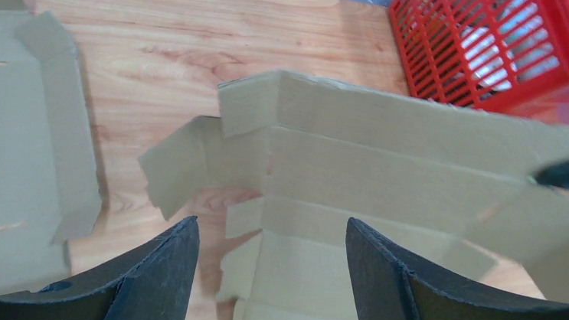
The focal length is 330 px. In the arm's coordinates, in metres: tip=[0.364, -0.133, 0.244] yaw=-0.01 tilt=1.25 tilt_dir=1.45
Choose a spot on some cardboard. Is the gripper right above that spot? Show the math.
Cardboard: at (24, 202)
Spot straight below the gripper: (201, 269)
Error right in the image ≈ -0.178 m
Error up in the image ≈ 0.055 m
Image right, in the arm's axes = (cos(yaw), sin(yaw)) = (cos(-0.01), sin(-0.01)) = (1.000, -0.010)
Image up, in the arm's axes = (-sin(yaw), cos(yaw)) = (0.010, 1.000)
Move = error right * image right + error up * image up = -0.178 * (1.000, -0.010) + 0.055 * (0.010, 1.000) = (-0.177, 0.057) m
New position = tip + move = (0.364, -0.133) + (-0.177, 0.057) = (0.187, -0.076) m
Length of the move = sqrt((-0.177)^2 + 0.057^2) = 0.186 m
Lined up (within 0.02 m)? 0.186 >= 0.02, so no
